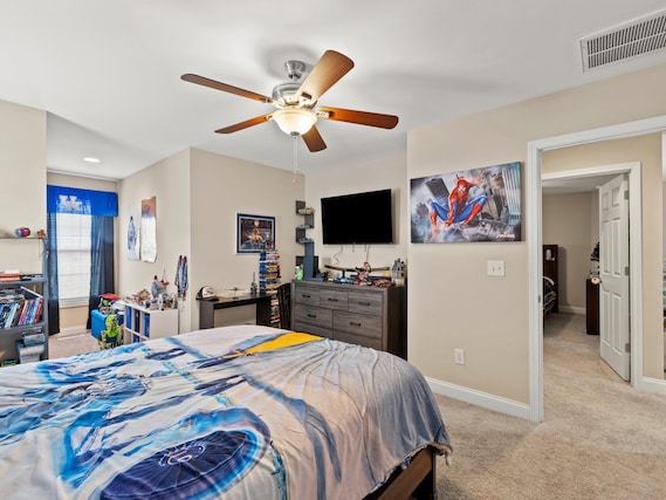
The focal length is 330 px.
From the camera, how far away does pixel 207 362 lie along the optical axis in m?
1.60

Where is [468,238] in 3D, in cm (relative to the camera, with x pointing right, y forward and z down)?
(116, 277, -10)

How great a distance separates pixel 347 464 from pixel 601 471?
180 cm

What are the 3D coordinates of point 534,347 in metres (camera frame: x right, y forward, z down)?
(1.54, 2.46, 0.74)

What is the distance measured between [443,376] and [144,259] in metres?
4.07

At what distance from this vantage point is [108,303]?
4.67m

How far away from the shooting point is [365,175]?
426 cm

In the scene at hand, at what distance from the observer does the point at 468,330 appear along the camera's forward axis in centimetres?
280

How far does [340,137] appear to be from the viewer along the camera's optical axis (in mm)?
3378

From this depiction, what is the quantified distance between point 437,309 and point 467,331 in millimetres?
318

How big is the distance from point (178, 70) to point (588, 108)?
2.78 metres

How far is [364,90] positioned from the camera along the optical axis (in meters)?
2.34

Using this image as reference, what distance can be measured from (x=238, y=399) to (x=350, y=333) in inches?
98.9

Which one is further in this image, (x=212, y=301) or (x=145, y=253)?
(x=145, y=253)

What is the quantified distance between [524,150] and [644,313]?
79.3 inches

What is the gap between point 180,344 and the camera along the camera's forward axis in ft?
6.16

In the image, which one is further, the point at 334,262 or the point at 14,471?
the point at 334,262

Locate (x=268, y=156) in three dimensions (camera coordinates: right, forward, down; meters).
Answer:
(-0.79, 4.05, -1.16)

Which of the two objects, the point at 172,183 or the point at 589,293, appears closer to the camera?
the point at 172,183

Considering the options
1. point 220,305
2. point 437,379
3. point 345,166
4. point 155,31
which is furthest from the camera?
point 345,166

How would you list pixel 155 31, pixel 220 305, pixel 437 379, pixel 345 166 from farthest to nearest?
pixel 345 166 → pixel 220 305 → pixel 437 379 → pixel 155 31

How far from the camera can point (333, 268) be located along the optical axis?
456cm

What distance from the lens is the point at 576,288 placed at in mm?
6406
